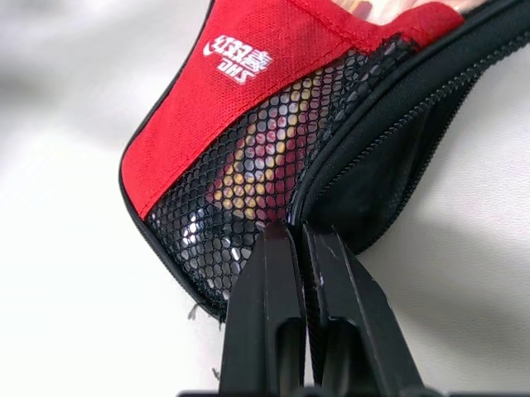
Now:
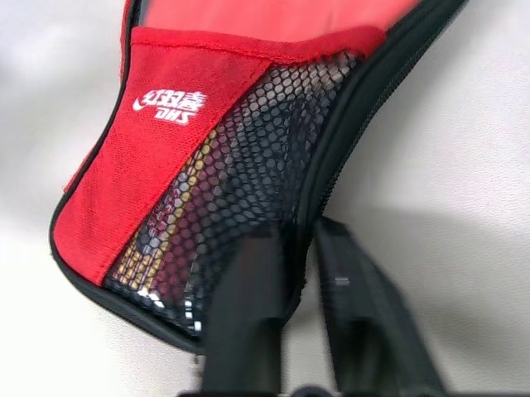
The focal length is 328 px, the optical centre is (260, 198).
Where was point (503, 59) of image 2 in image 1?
out of view
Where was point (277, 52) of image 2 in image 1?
moved
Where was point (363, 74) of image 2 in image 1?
moved
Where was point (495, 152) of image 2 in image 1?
out of view
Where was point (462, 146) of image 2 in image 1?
out of view
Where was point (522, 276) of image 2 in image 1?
out of view
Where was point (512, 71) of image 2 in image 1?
out of view
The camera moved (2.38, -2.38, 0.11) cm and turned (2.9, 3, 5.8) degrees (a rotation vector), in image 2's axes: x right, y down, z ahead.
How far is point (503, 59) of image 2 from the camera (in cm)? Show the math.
Match in image 1: out of view, so can't triangulate
Depth by eye ≈ 12.5 cm
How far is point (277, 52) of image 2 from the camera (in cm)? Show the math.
Match in image 1: it moved, so can't triangulate
Depth by eye ≈ 11.6 cm
